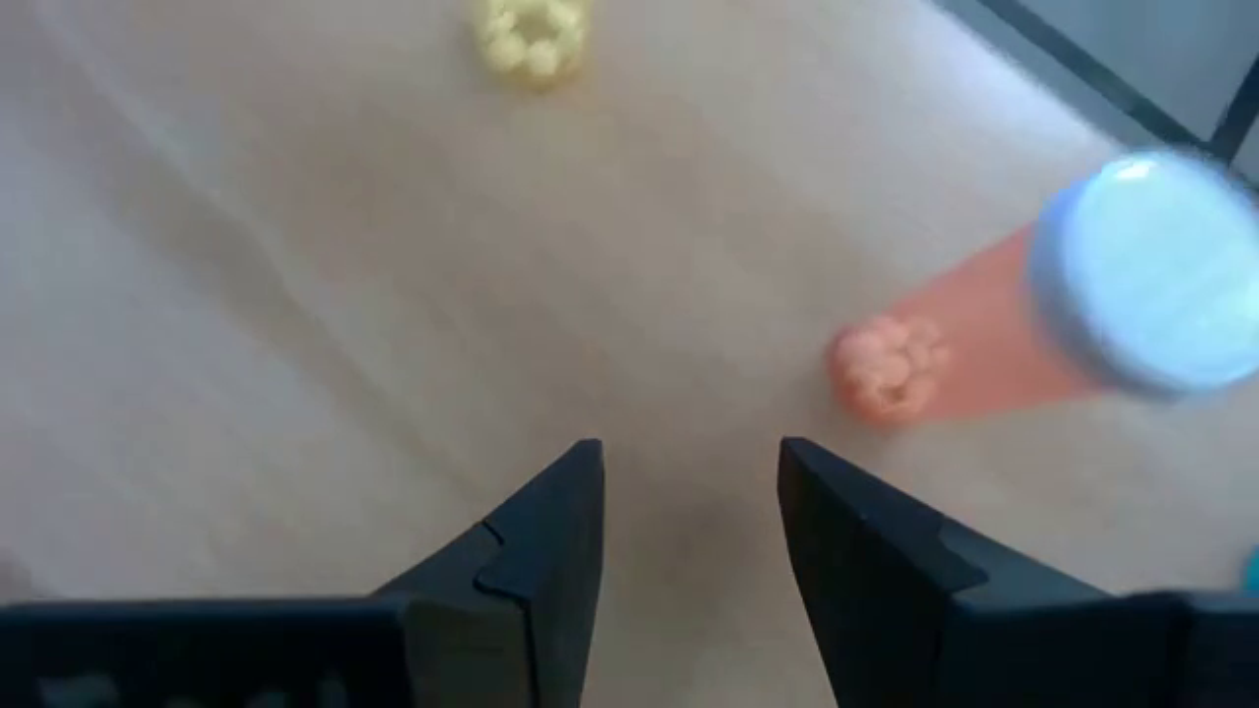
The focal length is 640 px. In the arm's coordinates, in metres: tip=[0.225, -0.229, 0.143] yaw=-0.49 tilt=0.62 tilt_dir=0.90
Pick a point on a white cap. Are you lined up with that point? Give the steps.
White cap: at (1143, 264)
Where the gripper would land if it went straight down: (694, 466)
Error right in the picture ≈ 0.035 m
Error up in the picture ≈ 0.017 m
Picture right, in the arm's axes = (cos(yaw), sin(yaw)) = (cos(-0.49), sin(-0.49)) = (0.882, -0.471)
Picture up, in the arm's axes = (-sin(yaw), cos(yaw)) = (0.471, 0.882)
Move = error right · picture right + error up · picture up = 0.035 · (0.882, -0.471) + 0.017 · (0.471, 0.882) = (0.039, -0.001) m
Goal = tip + move = (0.225, -0.229) + (0.039, -0.001) = (0.264, -0.230) m
Distance to move = √(0.039² + (-0.001)²) = 0.039 m
Lined up (within 0.02 m)? 0.039 ≥ 0.02, so no
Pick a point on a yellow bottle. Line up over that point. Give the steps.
Yellow bottle: at (532, 30)
Where the gripper would land if it went straight down: (694, 466)
Error right in the picture ≈ -0.033 m
Error up in the picture ≈ 0.082 m
Picture right, in the arm's axes = (cos(yaw), sin(yaw)) = (cos(-0.49), sin(-0.49)) = (0.882, -0.471)
Picture up, in the arm's axes = (-sin(yaw), cos(yaw)) = (0.471, 0.882)
Move = error right · picture right + error up · picture up = -0.033 · (0.882, -0.471) + 0.082 · (0.471, 0.882) = (0.010, 0.088) m
Goal = tip + move = (0.225, -0.229) + (0.010, 0.088) = (0.235, -0.141) m
Distance to move = √(0.010² + 0.088²) = 0.089 m
Lined up before the move (within 0.02 m)? 0.089 ≥ 0.02, so no
